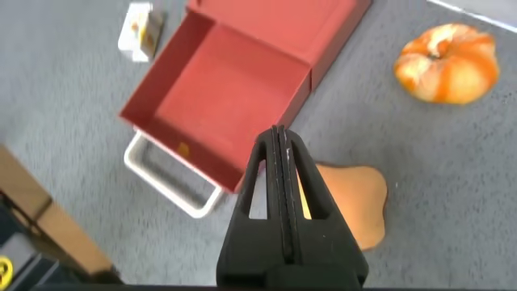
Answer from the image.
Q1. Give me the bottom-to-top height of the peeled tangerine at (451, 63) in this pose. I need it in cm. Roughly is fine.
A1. 5 cm

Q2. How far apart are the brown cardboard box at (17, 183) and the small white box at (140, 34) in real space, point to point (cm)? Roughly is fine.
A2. 35 cm

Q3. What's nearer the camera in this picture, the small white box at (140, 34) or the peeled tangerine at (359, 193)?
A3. The peeled tangerine

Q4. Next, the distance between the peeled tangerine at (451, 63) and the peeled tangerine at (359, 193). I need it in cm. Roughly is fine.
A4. 18 cm

